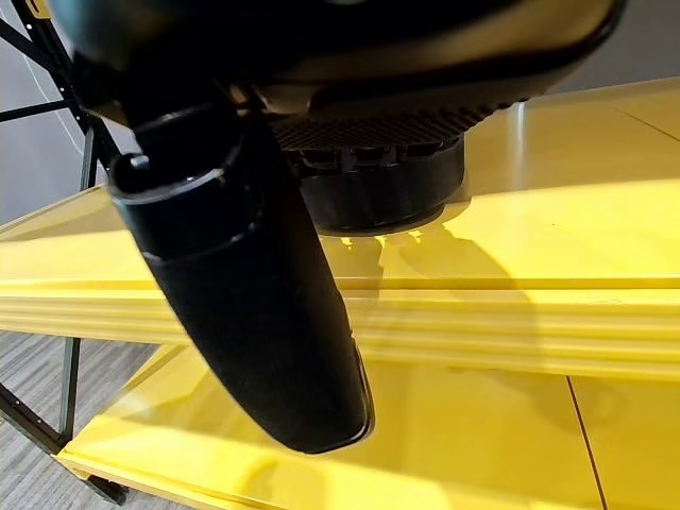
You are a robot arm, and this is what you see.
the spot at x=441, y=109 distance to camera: 6.9 centimetres
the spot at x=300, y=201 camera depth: 6.5 centimetres
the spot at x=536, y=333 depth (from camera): 12.0 centimetres
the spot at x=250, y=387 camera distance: 7.2 centimetres
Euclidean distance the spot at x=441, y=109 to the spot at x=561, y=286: 8.7 centimetres
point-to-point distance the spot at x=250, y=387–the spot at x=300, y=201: 4.3 centimetres
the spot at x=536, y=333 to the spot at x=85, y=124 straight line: 92.5 centimetres
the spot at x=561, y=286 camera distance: 11.7 centimetres
